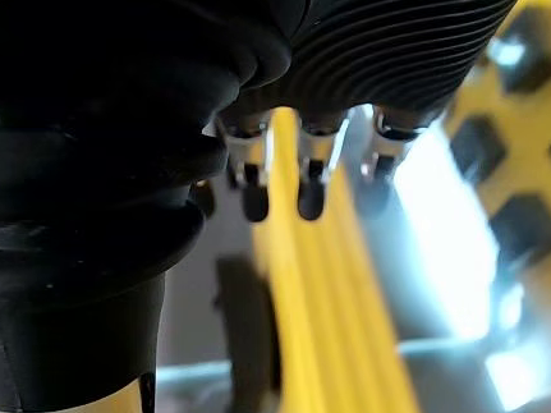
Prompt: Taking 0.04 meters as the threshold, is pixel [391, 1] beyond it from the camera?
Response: Yes.

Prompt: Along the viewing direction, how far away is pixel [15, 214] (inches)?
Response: 1.8 inches.

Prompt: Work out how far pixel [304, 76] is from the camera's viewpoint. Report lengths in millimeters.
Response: 93 millimeters.

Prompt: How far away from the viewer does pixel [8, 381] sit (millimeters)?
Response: 57 millimeters.

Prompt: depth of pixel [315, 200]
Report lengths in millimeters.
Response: 182 millimeters.

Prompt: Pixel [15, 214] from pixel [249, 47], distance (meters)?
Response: 0.040 meters.

